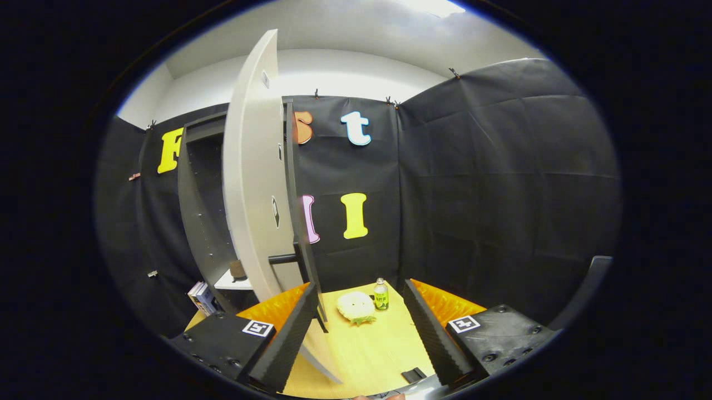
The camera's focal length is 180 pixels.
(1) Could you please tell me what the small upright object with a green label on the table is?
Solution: A bottle
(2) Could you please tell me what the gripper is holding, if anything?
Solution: The gripper does not appear to be holding anything between its open jaws.
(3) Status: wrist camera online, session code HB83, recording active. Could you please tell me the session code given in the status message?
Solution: HB83
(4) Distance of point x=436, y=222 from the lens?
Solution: Around 92.2 cm
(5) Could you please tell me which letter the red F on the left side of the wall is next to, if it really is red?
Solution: The F is yellow, not red.
